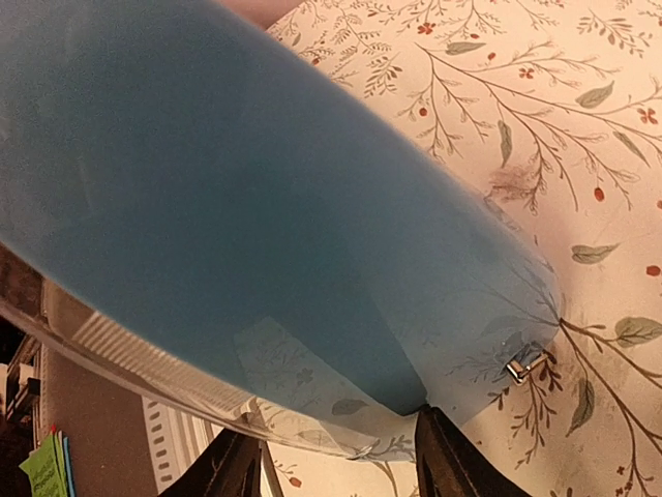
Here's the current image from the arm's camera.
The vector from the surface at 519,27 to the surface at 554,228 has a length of 17.2 centimetres.
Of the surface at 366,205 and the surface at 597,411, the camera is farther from the surface at 597,411.
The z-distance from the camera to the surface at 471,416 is 14.1 centimetres.
